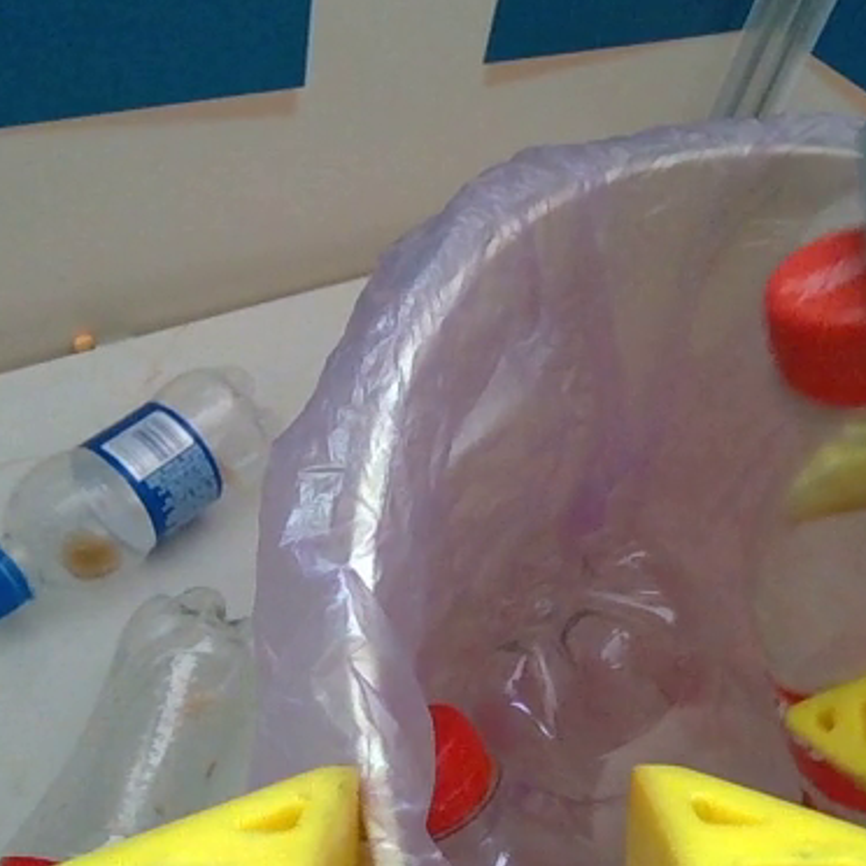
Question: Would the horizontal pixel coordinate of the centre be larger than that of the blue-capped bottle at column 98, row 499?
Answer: yes

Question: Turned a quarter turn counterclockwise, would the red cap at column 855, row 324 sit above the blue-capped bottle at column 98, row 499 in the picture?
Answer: yes

